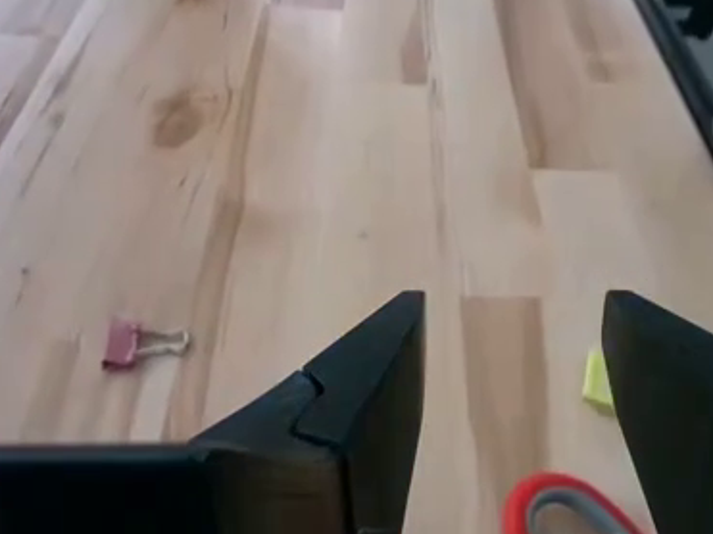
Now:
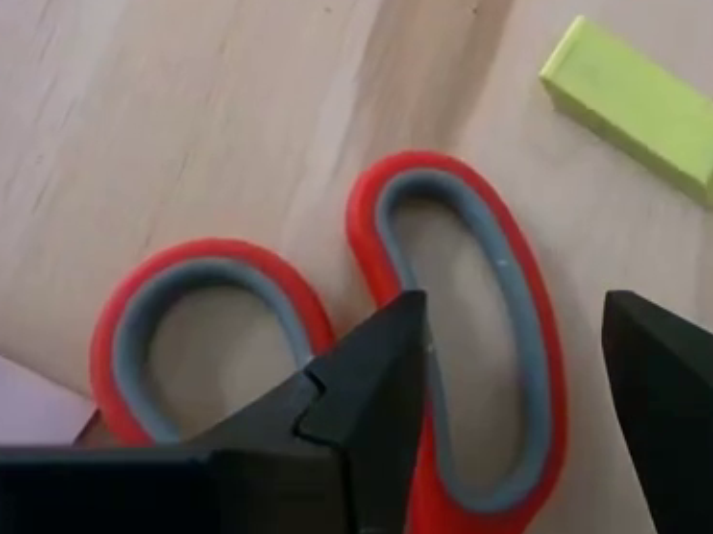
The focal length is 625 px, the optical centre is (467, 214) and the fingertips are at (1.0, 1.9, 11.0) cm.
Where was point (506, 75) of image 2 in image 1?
[559, 399]
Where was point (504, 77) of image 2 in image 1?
[558, 401]
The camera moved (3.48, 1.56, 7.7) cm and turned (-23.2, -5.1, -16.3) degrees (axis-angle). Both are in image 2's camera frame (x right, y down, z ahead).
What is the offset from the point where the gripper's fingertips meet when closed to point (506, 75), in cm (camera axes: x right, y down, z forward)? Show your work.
Match in image 1: (559, 399)
Lens distortion: small
Without the rotation = (559, 399) rotated by (23.2, 5.1, 16.3) degrees = (593, 170)
Parallax in y = 170 − 75 = 95 px
Pixels from centre = 170 − 214 = -44 px
Depth = (focal length × move down − pixels from centre × move ahead) ÷ parallax = (625 × 1.56 − (-44) × 7.7) ÷ 95 = (975 − (-338.8)) ÷ 95 = 1313.8 ÷ 95 = 13.8 cm
Right of the camera = (x − centre x) × depth ÷ focal length = (506 − 467) × 13.8 ÷ 625 = 0.9 cm
Down from the camera = (y − centre y) × depth ÷ focal length = (75 − 214) × 13.8 ÷ 625 = -3.1 cm
Offset = (right, down, depth) − fingertips = (0.9, -3.1, 13.8) − (1.0, 1.9, 11.0) = (-0.1, -5.0, 2.8) cm
Is that point where the fingertips would close? no
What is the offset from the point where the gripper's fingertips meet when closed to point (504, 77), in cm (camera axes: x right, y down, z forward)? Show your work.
Match in image 1: (558, 401)
Lens distortion: small
Without the rotation = (558, 401) rotated by (23.2, 5.1, 16.3) degrees = (591, 172)
Parallax in y = 172 − 77 = 95 px
Pixels from centre = 172 − 214 = -42 px
Depth = (focal length × move down − pixels from centre × move ahead) ÷ parallax = (625 × 1.56 − (-42) × 7.7) ÷ 95 = (975 − (-323.4)) ÷ 95 = 1298.4 ÷ 95 = 13.7 cm
Right of the camera = (x − centre x) × depth ÷ focal length = (504 − 467) × 13.7 ÷ 625 = 0.8 cm
Down from the camera = (y − centre y) × depth ÷ focal length = (77 − 214) × 13.7 ÷ 625 = -3.0 cm
Offset = (right, down, depth) − fingertips = (0.8, -3.0, 13.7) − (1.0, 1.9, 11.0) = (-0.2, -4.9, 2.7) cm
Is that point where the fingertips would close? no
